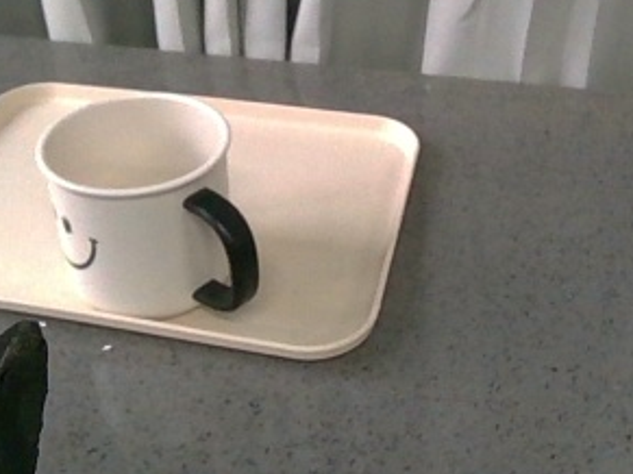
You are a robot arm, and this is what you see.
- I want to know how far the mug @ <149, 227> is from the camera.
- 15.8 inches.
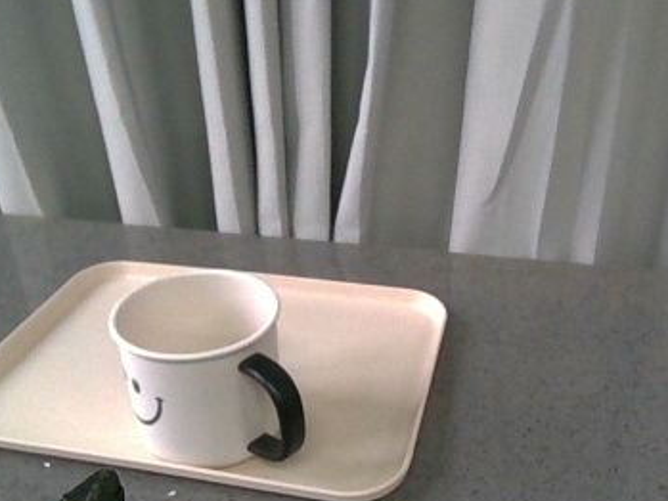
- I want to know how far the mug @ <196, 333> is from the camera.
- 18.3 inches.
